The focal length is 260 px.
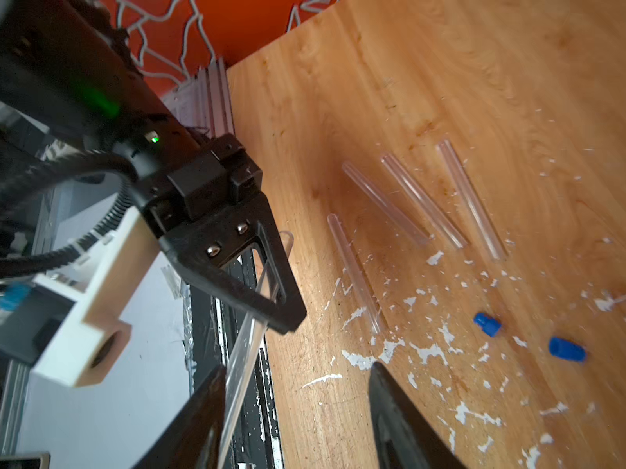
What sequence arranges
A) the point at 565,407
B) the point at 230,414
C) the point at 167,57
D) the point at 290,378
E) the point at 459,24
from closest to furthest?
1. the point at 230,414
2. the point at 565,407
3. the point at 290,378
4. the point at 459,24
5. the point at 167,57

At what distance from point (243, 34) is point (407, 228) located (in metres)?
0.515

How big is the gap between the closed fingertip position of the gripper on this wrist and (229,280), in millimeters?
73

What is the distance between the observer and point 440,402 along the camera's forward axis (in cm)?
27.4

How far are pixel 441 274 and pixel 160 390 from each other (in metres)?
0.410

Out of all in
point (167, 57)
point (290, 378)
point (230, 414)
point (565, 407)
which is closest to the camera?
point (230, 414)

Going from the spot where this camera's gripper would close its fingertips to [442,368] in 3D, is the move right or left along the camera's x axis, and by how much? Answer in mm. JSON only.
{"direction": "right", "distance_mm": 137}

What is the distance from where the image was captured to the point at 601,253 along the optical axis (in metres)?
0.270

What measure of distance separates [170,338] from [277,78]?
1.521 ft

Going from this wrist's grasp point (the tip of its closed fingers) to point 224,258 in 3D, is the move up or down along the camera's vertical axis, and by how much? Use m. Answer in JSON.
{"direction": "up", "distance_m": 0.035}

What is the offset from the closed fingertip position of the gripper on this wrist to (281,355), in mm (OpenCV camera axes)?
(-36, 95, 240)

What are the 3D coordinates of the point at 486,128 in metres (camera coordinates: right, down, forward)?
(0.216, -0.124, 0.339)

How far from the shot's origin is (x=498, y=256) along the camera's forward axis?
0.295 meters

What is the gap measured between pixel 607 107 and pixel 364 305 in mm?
335

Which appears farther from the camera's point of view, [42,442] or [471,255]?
[42,442]

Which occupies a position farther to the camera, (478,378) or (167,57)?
(167,57)

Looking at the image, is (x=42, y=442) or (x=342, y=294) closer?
(x=342, y=294)

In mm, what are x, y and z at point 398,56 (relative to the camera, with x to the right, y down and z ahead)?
(132, -261, 415)

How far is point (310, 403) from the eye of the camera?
31.0 centimetres

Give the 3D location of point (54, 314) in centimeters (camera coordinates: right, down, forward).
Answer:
(-12.3, 3.6, 11.9)

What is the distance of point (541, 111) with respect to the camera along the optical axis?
325 mm

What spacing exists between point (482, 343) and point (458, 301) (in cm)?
4.1

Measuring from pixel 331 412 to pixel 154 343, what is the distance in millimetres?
290

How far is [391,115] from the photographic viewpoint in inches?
15.29

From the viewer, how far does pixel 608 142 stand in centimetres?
29.4

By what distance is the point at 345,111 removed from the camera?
16.45 inches

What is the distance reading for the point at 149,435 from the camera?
1.185 ft
